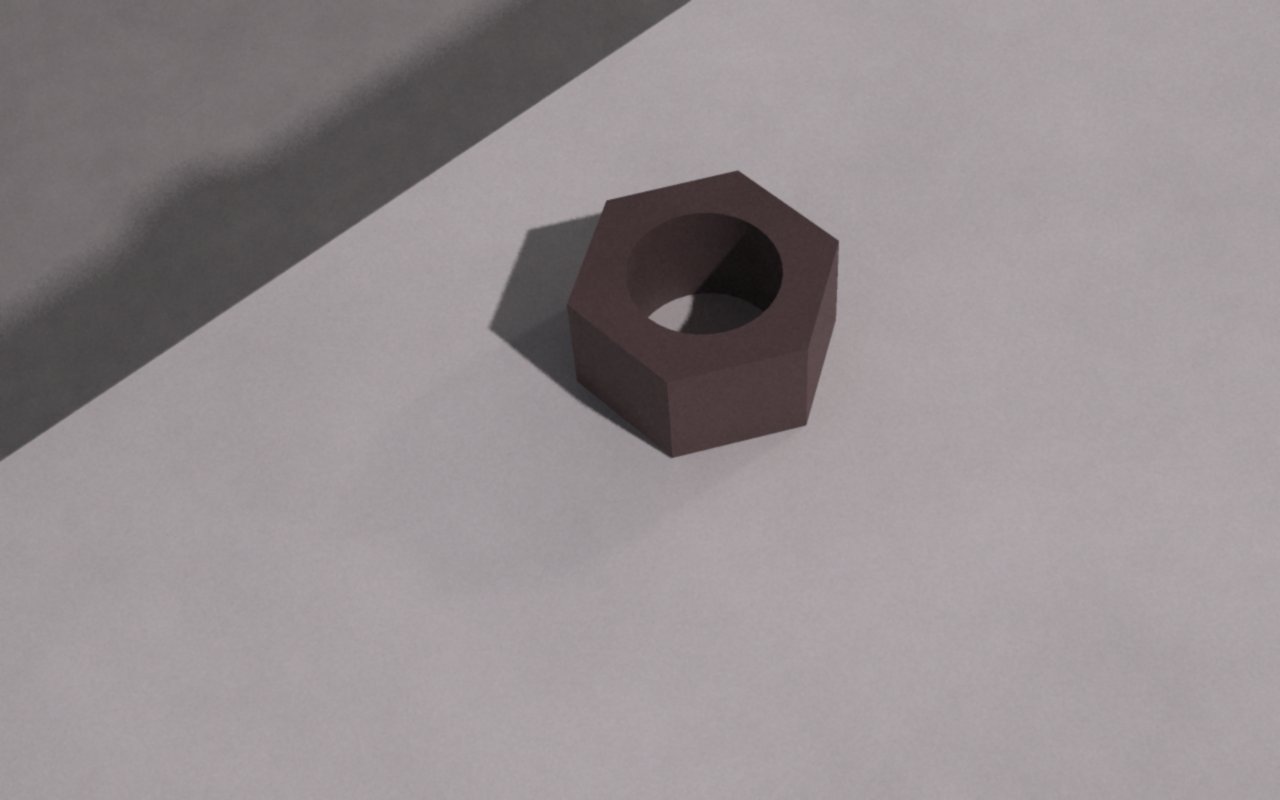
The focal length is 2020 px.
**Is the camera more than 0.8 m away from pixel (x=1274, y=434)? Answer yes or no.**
no

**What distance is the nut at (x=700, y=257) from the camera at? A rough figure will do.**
0.33 m

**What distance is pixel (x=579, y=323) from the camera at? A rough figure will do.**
0.32 m

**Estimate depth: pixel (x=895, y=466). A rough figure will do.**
0.32 m

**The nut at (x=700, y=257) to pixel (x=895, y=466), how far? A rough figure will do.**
0.05 m

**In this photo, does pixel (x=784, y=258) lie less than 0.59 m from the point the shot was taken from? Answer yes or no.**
yes

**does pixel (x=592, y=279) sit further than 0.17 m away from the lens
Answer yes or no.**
yes

